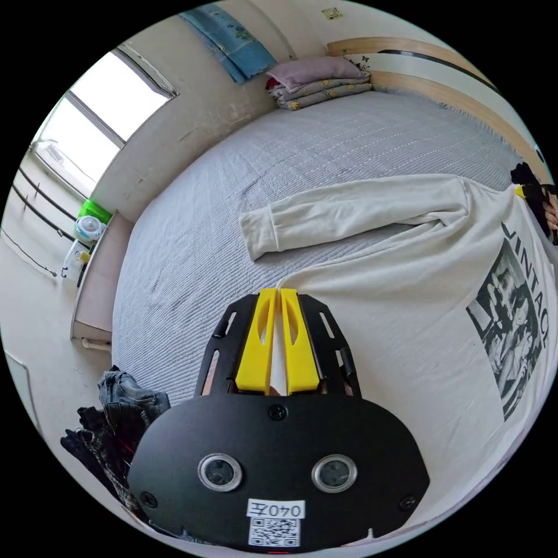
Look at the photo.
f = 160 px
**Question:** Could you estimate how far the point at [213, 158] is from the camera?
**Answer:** 0.752 m.

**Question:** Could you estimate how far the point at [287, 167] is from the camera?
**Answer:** 0.395 m.

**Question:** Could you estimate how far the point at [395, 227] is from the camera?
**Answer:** 0.220 m.

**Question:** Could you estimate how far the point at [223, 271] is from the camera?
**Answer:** 0.335 m.

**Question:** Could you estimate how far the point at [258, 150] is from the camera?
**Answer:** 0.530 m.

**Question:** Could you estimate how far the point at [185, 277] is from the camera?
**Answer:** 0.388 m.

